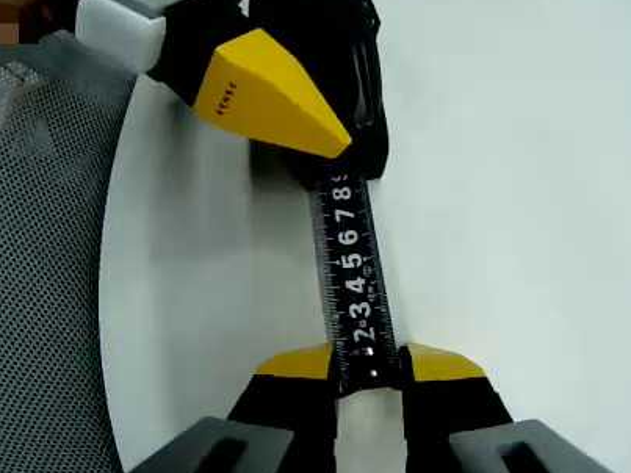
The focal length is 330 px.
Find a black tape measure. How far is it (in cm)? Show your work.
Position in the image: (360, 329)
Edge pixels: (322, 289), (382, 278)
Apparent size = √((382 - 322)² + (289 - 278)²) = 61 px
Actual size ≈ 2.3 cm
Distance from the camera = focal length × actual size / apparent size = 330 × 2.3 / 61 = 12.4 cm
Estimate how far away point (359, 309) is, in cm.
11.7
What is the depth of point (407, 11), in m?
0.209
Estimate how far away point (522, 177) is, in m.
0.151
